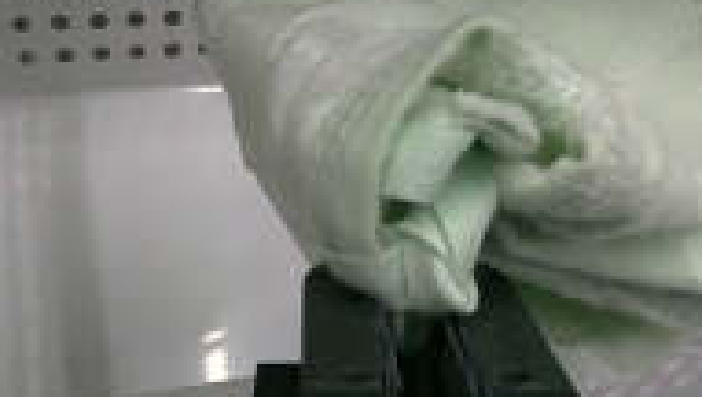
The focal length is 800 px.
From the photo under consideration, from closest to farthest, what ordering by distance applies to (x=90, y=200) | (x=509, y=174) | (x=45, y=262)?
(x=509, y=174), (x=45, y=262), (x=90, y=200)

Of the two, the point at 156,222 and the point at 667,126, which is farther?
the point at 156,222

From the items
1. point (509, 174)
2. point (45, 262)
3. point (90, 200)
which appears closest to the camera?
point (509, 174)

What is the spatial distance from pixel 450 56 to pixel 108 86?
0.953 feet

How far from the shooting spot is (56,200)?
1.008ft

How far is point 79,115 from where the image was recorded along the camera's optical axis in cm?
34.0

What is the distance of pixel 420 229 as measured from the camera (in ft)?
0.289

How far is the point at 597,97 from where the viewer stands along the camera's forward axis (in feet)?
0.280

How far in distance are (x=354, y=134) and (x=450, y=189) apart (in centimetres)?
1.3

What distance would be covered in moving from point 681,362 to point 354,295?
0.201 metres

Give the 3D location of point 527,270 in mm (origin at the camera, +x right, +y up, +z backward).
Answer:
(22, -9, -101)

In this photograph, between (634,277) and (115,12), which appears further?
(115,12)

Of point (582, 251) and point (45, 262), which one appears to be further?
point (45, 262)

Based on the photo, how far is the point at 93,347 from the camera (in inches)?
10.52

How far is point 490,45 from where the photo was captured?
85 mm

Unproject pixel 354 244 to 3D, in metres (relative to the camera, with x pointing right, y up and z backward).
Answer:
(0.000, -0.005, -0.089)

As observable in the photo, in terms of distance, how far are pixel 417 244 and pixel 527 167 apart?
1.4 centimetres

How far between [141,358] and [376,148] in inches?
8.18

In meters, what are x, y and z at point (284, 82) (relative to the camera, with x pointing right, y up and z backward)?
(-0.008, 0.013, -0.094)

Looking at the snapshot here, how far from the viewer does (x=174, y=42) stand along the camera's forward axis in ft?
1.129

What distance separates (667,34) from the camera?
108 mm

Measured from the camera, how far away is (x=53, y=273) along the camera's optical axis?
0.284 m

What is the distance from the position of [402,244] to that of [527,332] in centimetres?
1.7
